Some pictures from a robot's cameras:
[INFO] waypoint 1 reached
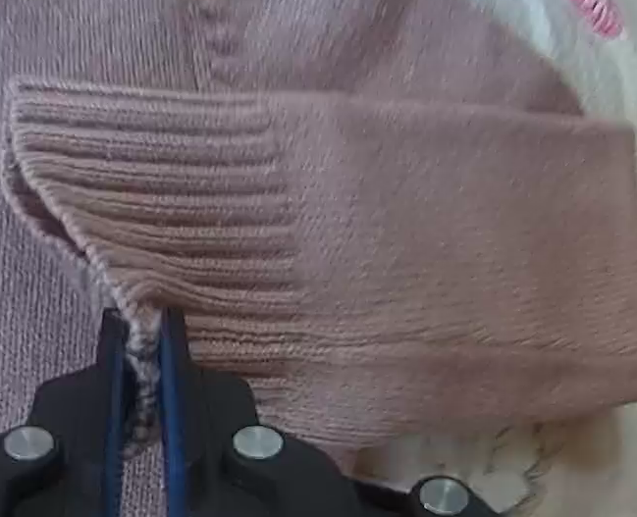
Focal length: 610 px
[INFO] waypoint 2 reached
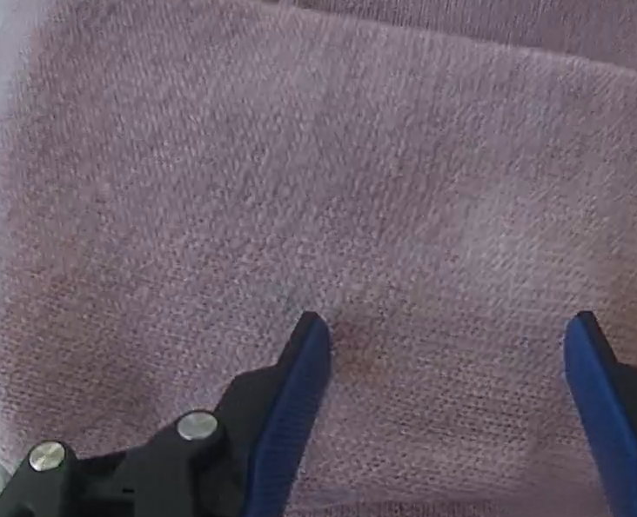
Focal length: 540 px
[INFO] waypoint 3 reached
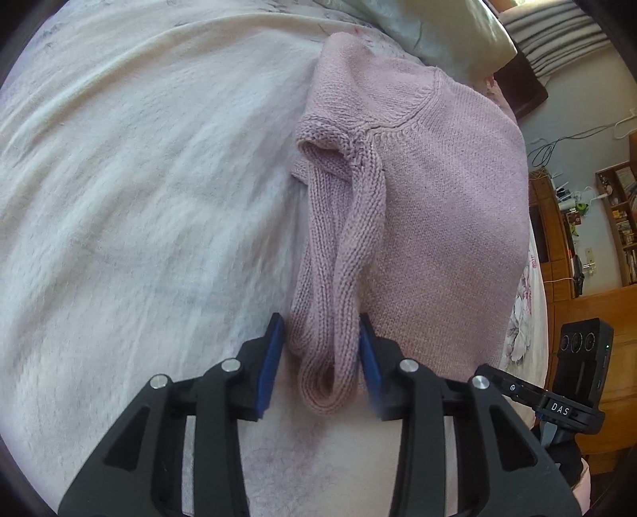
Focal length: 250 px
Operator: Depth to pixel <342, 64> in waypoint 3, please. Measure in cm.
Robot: 13
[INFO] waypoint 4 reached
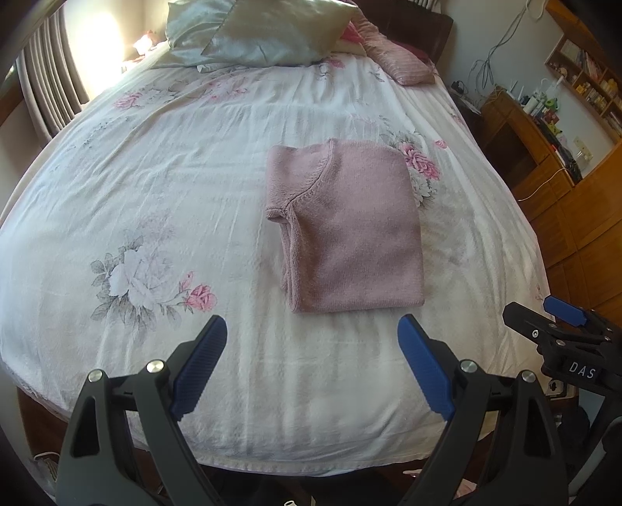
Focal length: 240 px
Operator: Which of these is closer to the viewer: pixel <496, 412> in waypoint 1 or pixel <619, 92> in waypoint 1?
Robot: pixel <496, 412> in waypoint 1
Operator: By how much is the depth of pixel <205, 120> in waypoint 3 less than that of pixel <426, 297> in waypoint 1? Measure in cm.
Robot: 5
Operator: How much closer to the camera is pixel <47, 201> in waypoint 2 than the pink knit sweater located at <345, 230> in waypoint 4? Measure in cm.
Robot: 19
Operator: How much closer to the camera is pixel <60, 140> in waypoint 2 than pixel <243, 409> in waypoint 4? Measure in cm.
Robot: 12
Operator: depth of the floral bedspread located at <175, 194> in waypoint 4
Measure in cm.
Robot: 35
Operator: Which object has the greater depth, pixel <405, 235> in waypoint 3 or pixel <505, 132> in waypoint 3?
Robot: pixel <505, 132> in waypoint 3
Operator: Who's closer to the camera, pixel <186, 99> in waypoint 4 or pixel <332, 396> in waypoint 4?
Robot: pixel <332, 396> in waypoint 4
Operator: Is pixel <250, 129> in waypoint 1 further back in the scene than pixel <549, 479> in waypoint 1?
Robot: No
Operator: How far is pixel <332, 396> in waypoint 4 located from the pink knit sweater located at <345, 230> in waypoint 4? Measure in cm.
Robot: 23
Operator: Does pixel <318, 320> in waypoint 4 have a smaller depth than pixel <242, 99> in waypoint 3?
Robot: No
